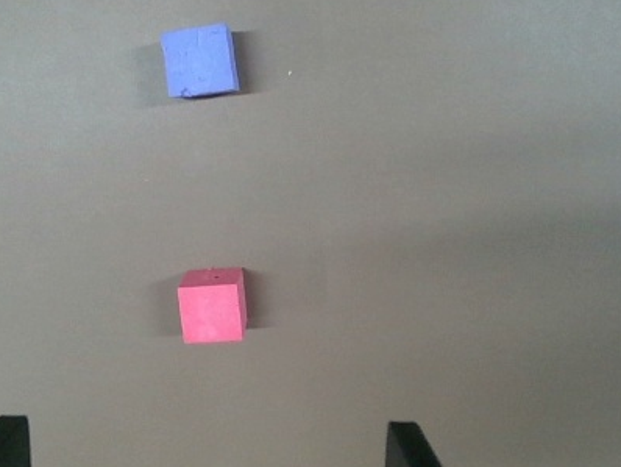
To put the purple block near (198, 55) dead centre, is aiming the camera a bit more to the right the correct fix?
no
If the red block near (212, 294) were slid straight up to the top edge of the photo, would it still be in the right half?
no
